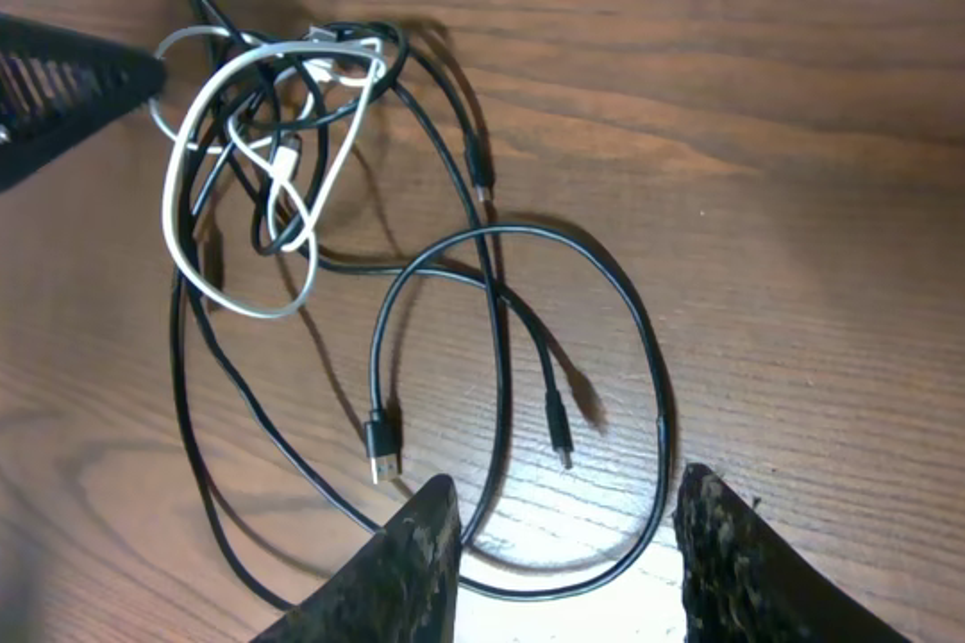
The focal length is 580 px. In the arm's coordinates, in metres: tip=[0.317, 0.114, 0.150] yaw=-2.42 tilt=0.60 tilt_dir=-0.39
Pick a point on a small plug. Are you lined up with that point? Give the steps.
Small plug: at (553, 402)
Going straight down, the gripper lands at: (664, 439)
Gap right in the image ≈ -0.048 m
Gap up in the image ≈ 0.015 m
Image right, in the arm's axes = (cos(yaw), sin(yaw)) = (cos(-2.42), sin(-2.42)) = (-0.751, -0.661)
Image up, in the arm's axes = (-sin(yaw), cos(yaw)) = (0.661, -0.751)
Move = gap right × image right + gap up × image up = -0.048 × (-0.751, -0.661) + 0.015 × (0.661, -0.751) = (0.046, 0.020) m
Goal = tip + move = (0.317, 0.114) + (0.046, 0.020) = (0.363, 0.134) m
Length of the move = √(0.046² + 0.020²) = 0.050 m
Lined up (within 0.02 m)? 0.050 ≥ 0.02, so no
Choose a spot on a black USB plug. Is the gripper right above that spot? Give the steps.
Black USB plug: at (383, 438)
Going straight down, the gripper lands at: (664, 439)
Gap right in the image ≈ -0.134 m
Gap up in the image ≈ -0.004 m
Image right, in the arm's axes = (cos(yaw), sin(yaw)) = (cos(-2.42), sin(-2.42)) = (-0.751, -0.661)
Image up, in the arm's axes = (-sin(yaw), cos(yaw)) = (0.661, -0.751)
Move = gap right × image right + gap up × image up = -0.134 × (-0.751, -0.661) + (-0.004) × (0.661, -0.751) = (0.098, 0.092) m
Goal = tip + move = (0.317, 0.114) + (0.098, 0.092) = (0.415, 0.206) m
Length of the move = √(0.098² + 0.092²) = 0.134 m
Lined up (within 0.02 m)? 0.134 ≥ 0.02, so no
